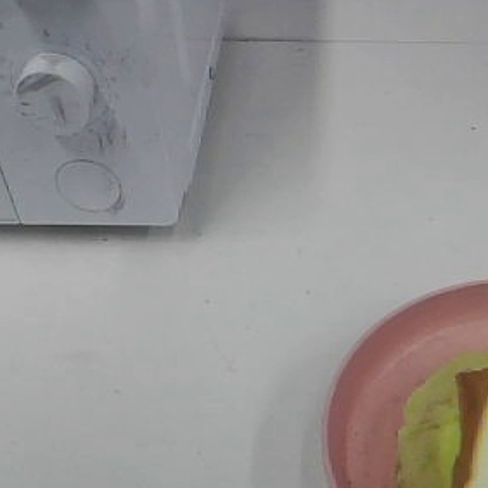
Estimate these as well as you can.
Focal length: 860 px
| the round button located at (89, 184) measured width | 3.5 cm |
